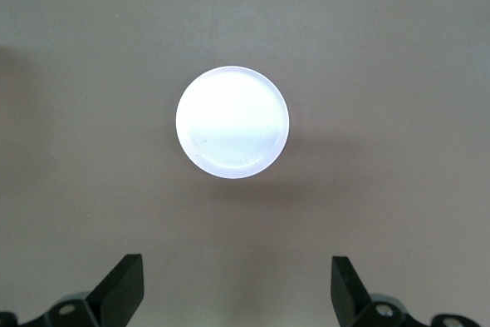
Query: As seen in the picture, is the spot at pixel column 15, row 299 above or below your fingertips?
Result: below
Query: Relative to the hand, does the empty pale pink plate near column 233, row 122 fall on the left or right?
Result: left
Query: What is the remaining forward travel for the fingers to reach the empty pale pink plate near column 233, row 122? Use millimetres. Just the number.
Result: 387
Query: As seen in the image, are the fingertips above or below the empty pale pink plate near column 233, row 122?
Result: below
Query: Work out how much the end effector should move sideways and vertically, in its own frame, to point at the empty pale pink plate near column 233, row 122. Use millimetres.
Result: left: 33, up: 56
